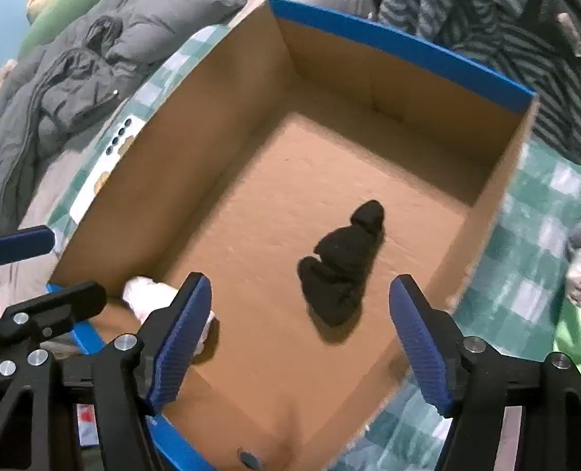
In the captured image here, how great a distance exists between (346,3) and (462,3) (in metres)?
0.67

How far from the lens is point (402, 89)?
22.7 centimetres

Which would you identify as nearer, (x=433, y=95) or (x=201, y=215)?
(x=433, y=95)

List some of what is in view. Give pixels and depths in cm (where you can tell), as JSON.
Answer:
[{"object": "white rolled sock", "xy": [155, 297], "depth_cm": 25.7}, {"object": "black rolled sock", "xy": [343, 273], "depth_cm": 22.6}, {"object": "green cloth", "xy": [578, 346]}]

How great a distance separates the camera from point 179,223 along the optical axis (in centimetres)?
30.6

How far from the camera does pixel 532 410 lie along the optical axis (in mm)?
60

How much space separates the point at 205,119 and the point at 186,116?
0.02 metres

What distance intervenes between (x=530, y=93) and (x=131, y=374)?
228mm

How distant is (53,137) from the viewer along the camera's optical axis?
0.75 metres

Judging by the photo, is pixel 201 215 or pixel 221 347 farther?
pixel 201 215

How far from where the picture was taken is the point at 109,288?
26.8 cm

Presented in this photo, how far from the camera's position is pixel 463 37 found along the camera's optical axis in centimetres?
35.4

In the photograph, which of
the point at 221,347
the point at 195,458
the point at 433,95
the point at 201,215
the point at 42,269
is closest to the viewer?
the point at 195,458

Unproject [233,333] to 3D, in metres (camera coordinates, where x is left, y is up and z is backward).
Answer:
(0.049, -0.086, -0.272)

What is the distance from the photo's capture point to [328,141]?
0.29m

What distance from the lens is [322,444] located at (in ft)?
0.57

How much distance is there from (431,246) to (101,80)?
899 mm

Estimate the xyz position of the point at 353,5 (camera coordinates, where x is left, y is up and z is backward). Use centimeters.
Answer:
(-20.6, 74.4, -84.1)
